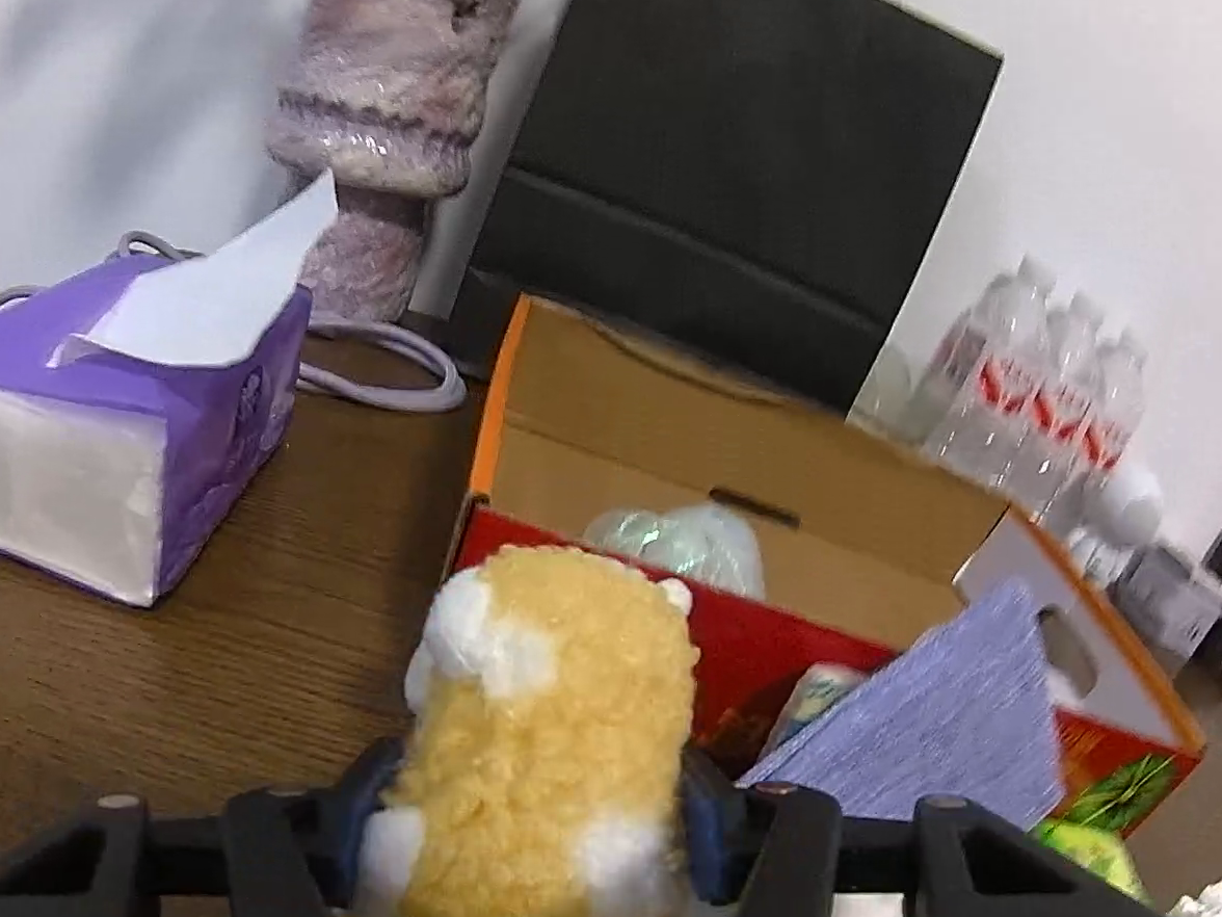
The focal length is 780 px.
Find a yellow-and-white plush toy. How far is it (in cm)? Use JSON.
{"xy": [520, 839], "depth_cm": 10.5}
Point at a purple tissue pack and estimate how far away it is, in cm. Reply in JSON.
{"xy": [99, 469], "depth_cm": 19.2}
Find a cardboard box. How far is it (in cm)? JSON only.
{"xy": [878, 544], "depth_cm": 44.5}
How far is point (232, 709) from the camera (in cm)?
20.4
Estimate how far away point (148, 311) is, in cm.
21.1
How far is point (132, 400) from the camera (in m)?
0.185
